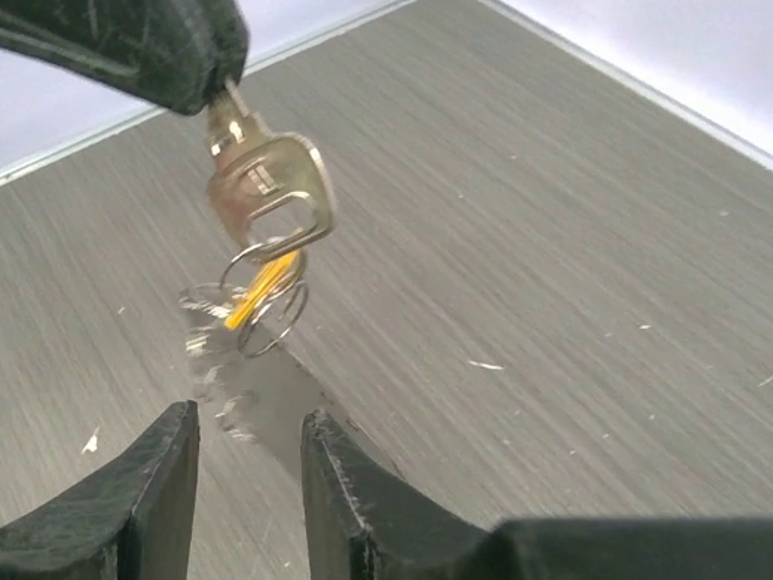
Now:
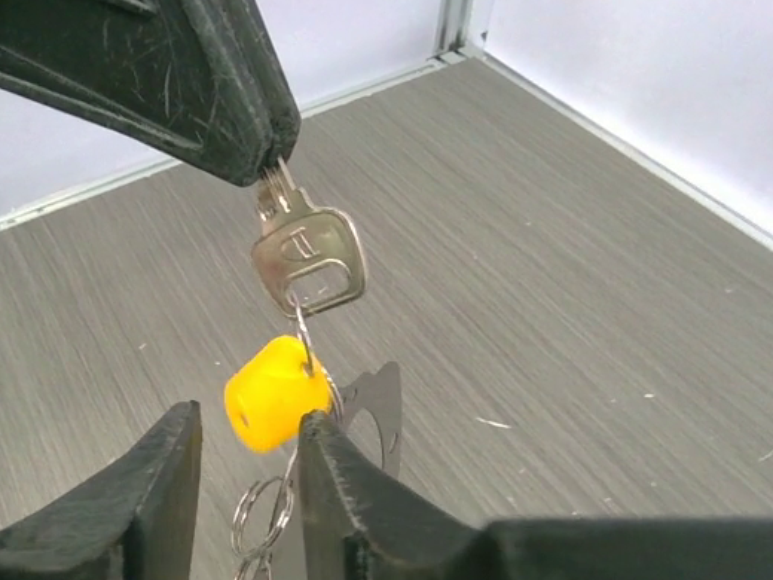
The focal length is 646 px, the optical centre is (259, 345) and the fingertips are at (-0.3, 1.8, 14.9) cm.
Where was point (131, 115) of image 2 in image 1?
[55, 40]
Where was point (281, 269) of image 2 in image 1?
[241, 208]
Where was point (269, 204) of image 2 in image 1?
[220, 134]
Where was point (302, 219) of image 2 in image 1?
[259, 149]
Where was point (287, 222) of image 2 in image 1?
[243, 153]
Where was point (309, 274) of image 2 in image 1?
[272, 211]
